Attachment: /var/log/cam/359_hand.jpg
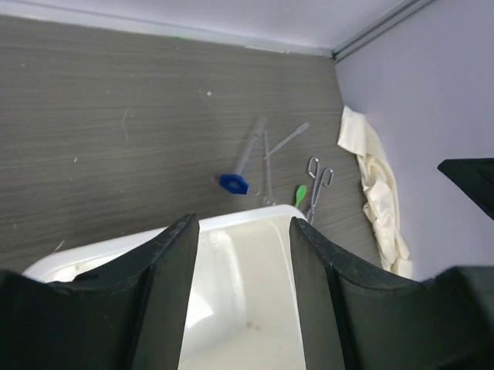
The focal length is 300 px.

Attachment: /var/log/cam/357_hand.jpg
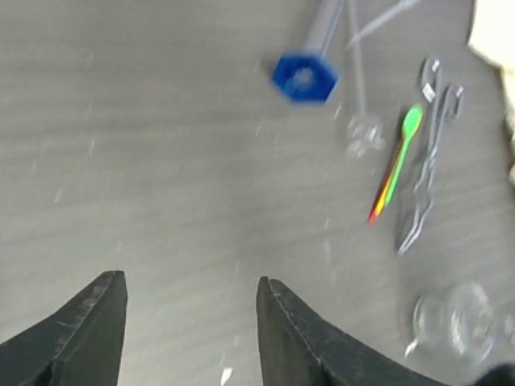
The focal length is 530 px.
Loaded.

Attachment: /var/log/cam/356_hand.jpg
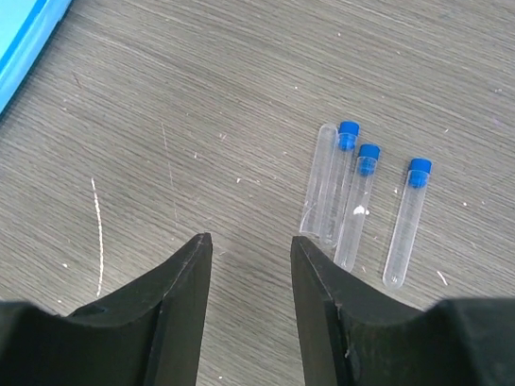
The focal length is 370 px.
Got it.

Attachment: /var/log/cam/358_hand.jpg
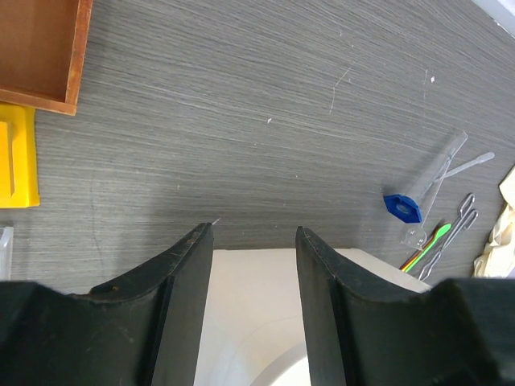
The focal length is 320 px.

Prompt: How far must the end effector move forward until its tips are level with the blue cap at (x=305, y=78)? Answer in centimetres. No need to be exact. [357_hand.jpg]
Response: 30 centimetres or so.

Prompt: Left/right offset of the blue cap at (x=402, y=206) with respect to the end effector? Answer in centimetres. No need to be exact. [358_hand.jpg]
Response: Looks like 20 centimetres to the right.

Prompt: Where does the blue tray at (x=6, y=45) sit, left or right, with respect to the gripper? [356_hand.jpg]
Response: Left, that's it.

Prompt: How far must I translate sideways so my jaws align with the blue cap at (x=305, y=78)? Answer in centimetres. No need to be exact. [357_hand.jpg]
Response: Looks like 9 centimetres to the right.

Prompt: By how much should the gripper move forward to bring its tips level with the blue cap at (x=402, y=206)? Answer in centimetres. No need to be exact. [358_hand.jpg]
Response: 19 centimetres ahead.

